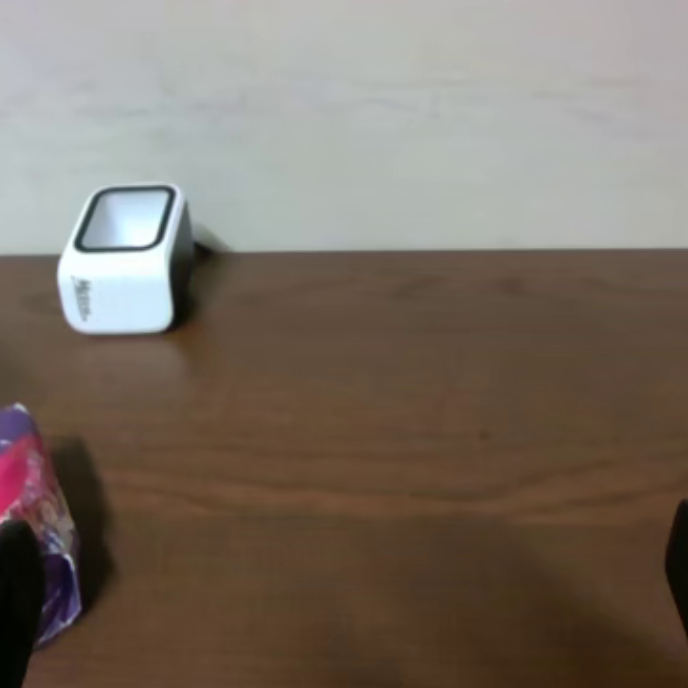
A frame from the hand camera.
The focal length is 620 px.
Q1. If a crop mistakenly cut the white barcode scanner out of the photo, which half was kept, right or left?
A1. Right.

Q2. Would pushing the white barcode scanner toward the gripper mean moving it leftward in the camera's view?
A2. No.

